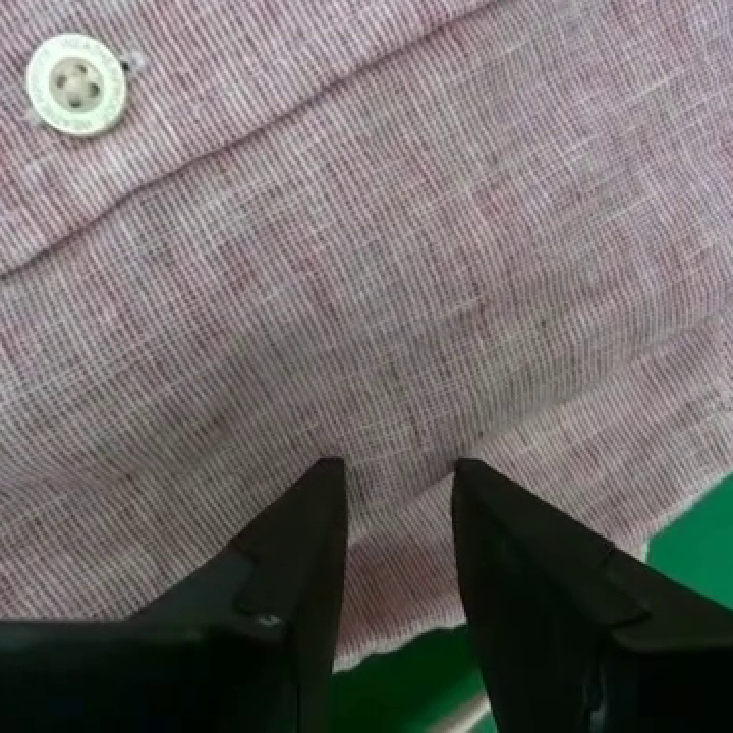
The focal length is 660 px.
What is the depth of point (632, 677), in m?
0.05
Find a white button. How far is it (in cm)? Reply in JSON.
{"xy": [74, 70], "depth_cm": 9.9}
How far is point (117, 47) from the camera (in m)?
0.10
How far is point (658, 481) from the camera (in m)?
0.12
